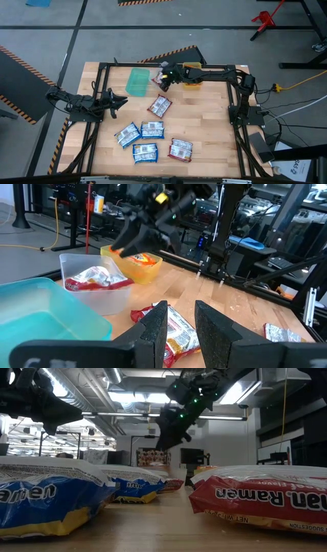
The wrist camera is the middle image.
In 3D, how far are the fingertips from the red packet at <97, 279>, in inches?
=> Right now, the red packet at <97, 279> is 11.1 in from the gripper tips.
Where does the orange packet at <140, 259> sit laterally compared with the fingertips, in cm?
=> I need to move sideways to line up with the orange packet at <140, 259>, and the move is 8.6 cm to the left.
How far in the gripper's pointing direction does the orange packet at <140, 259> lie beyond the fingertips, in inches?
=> The approach-axis offset between the TCP and the orange packet at <140, 259> is 15.8 in.
